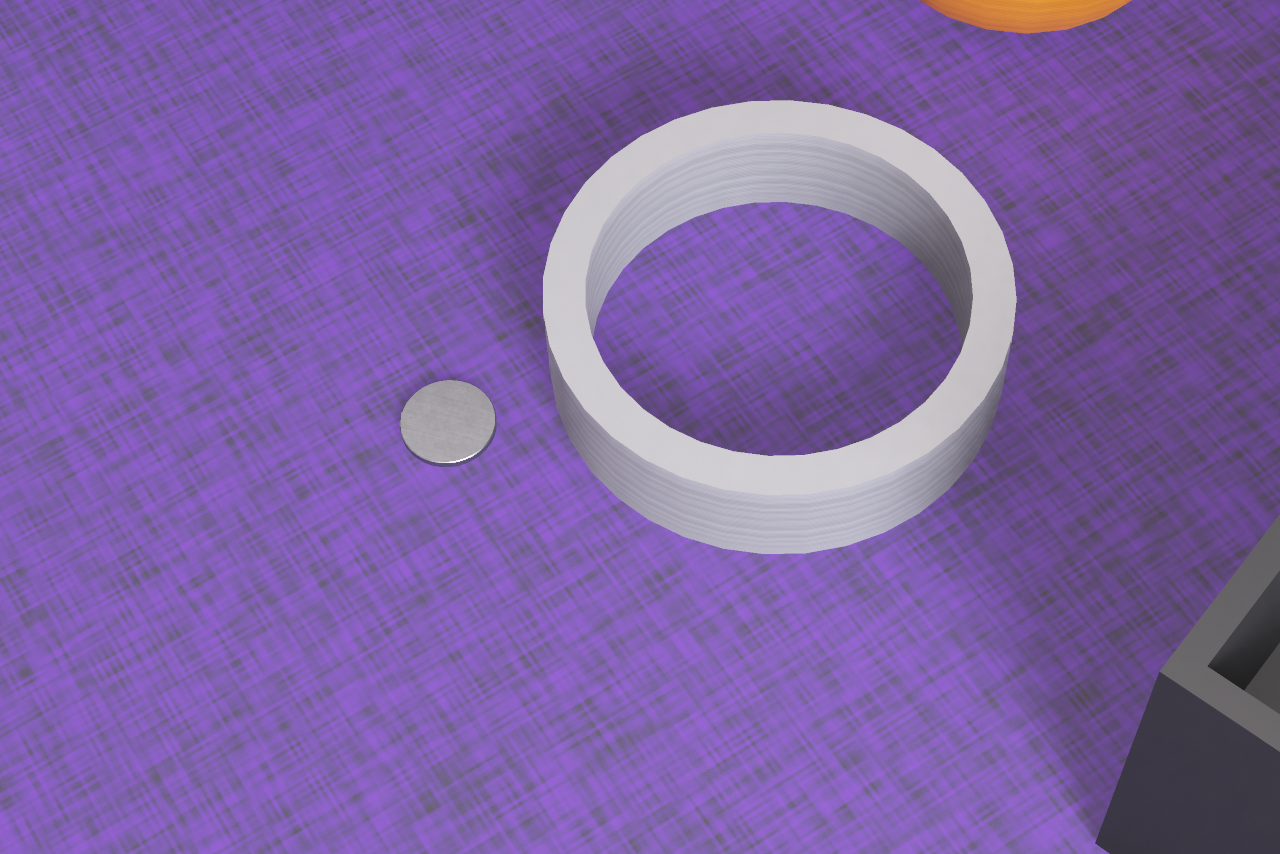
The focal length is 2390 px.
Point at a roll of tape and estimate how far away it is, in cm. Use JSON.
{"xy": [792, 171], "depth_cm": 50.0}
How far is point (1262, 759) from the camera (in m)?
0.369
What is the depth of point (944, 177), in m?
0.482
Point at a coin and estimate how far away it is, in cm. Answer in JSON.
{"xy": [448, 423], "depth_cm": 48.2}
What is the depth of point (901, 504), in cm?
46.2
